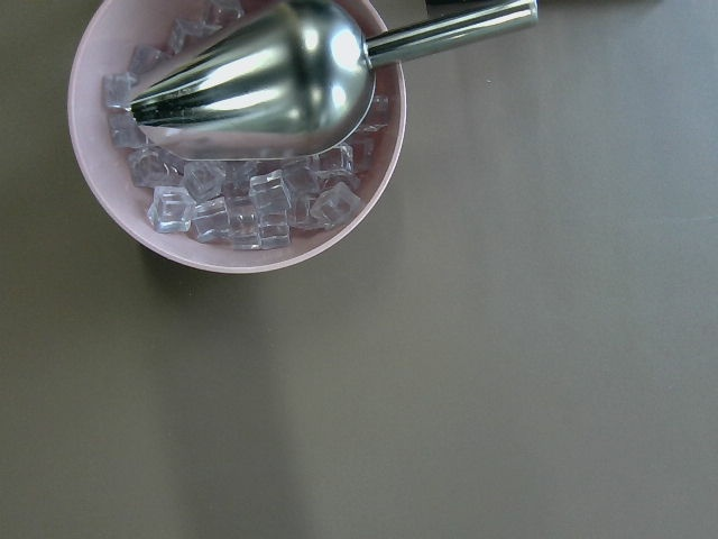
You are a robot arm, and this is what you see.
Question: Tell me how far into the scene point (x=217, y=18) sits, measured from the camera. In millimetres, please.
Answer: 345 millimetres.

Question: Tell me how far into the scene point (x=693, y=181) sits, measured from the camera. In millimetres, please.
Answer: 415 millimetres.

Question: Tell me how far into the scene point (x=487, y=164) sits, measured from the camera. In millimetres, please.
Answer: 409 millimetres.

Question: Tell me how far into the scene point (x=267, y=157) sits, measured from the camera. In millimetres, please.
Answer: 331 millimetres.

